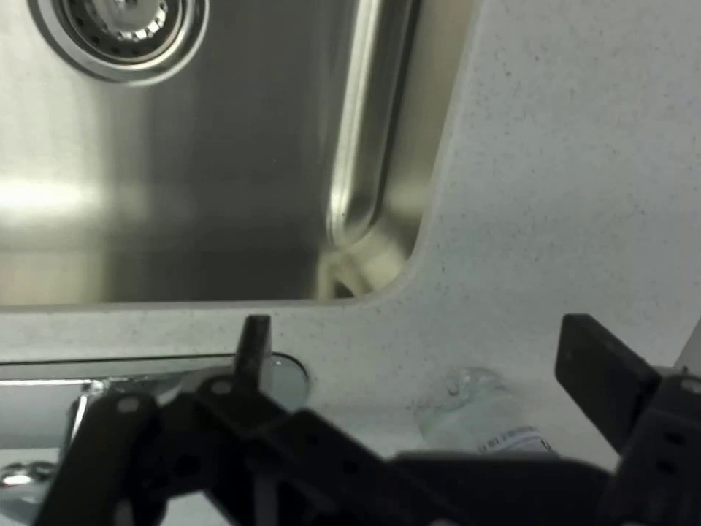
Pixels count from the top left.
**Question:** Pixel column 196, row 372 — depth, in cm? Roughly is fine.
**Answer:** around 34 cm

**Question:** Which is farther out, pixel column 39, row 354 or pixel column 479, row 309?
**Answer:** pixel column 479, row 309

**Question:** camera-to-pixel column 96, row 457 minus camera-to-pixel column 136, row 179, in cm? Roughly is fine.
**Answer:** around -34 cm

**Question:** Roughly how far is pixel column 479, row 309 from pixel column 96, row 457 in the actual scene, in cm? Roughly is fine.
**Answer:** around 32 cm

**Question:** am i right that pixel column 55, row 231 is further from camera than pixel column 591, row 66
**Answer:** yes

